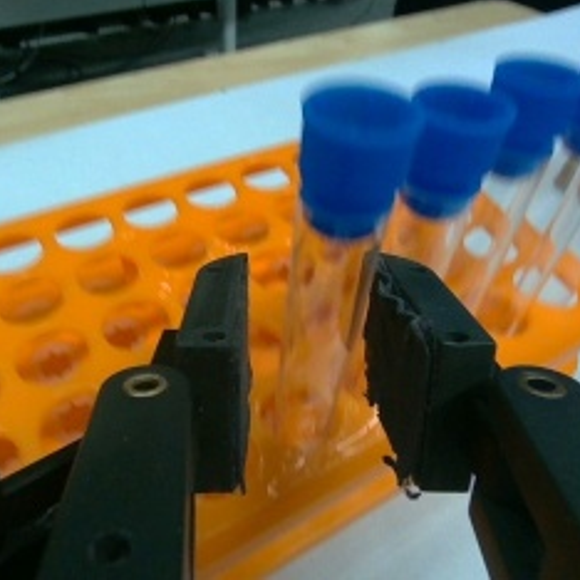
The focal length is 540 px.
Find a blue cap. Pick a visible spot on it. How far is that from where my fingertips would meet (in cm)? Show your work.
Where the fingertips would meet: pixel (310, 314), depth ≈ 11.2 cm
Blue cap: pixel (343, 209), depth ≈ 7.1 cm
Forward = object depth - fingertip depth = 7.1 - 11.2 = -4.1 cm
Right of the fingertips ≈ 0.1 cm
Down from the fingertips ≈ -1.6 cm
Distance = √(forward² + right² + down²) = √((-4.1)² + 0.1² + (-1.6)²) = 4.4 cm
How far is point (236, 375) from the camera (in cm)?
7.2
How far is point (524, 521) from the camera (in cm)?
6.6
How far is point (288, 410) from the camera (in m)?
0.113
